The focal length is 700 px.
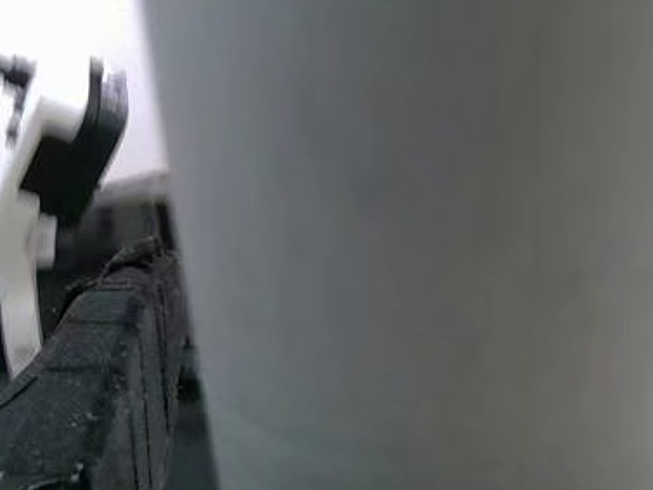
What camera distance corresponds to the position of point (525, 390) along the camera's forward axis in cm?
5.5

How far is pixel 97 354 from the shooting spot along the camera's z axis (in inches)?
2.84

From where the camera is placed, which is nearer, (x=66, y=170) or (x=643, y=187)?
(x=643, y=187)

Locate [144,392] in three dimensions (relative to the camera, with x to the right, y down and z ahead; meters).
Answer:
(-0.020, 0.016, 0.078)

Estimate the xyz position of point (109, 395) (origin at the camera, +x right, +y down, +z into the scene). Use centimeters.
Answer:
(-2.1, 1.4, 6.8)

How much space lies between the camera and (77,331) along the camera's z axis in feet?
0.248

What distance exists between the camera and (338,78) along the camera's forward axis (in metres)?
0.045

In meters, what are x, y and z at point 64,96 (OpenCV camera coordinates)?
(-0.064, -0.036, 0.167)

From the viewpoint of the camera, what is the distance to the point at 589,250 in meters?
0.050

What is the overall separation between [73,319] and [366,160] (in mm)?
47

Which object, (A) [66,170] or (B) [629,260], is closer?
(B) [629,260]

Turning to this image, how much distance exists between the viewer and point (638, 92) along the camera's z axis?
0.149 ft

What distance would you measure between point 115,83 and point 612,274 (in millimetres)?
161

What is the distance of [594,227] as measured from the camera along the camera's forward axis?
49mm

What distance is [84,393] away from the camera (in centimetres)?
6.7

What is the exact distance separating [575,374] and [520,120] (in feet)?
0.069

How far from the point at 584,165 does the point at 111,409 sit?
0.047 meters

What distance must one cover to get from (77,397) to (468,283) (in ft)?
0.129

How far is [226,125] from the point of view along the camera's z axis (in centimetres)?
5.0
